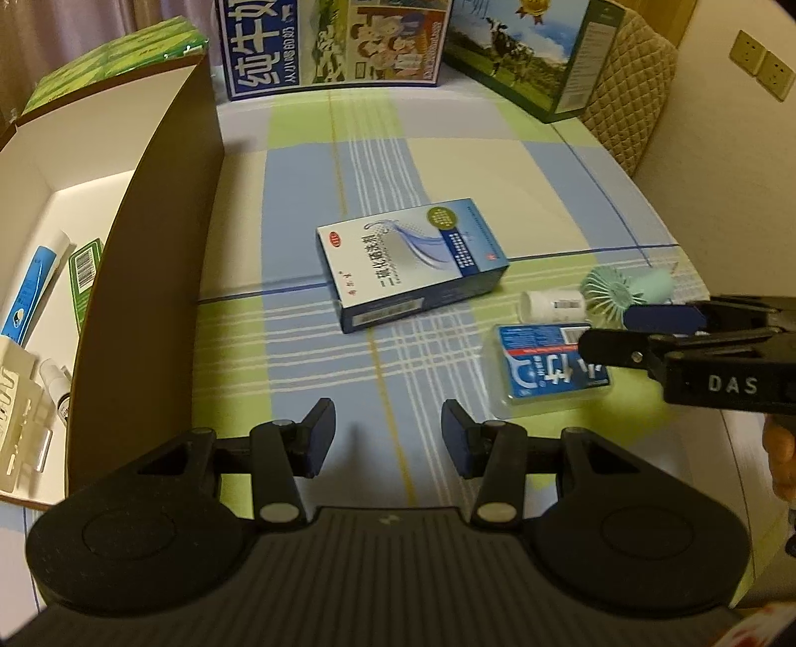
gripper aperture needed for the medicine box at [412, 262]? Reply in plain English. The medicine box at [412, 262] measures 7.2 cm across.
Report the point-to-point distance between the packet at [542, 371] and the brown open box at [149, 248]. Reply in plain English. The Euclidean distance from the packet to the brown open box at [149, 248] measures 23.5 cm.
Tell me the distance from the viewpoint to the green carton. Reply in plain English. Looking through the camera, the green carton is about 18.0 cm away.
